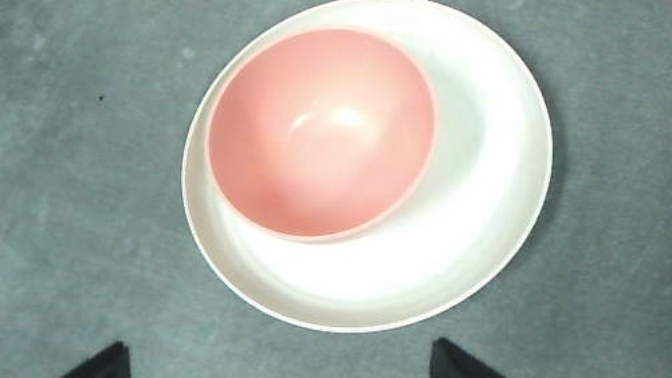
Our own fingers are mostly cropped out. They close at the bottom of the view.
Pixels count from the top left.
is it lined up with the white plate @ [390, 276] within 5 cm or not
no
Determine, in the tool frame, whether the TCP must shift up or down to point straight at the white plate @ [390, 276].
Go down.
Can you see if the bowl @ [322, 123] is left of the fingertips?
no
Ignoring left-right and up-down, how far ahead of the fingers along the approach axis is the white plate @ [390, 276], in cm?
Approximately 18.4 cm.
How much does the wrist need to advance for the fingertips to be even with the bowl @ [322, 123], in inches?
Estimated 10.2 in.
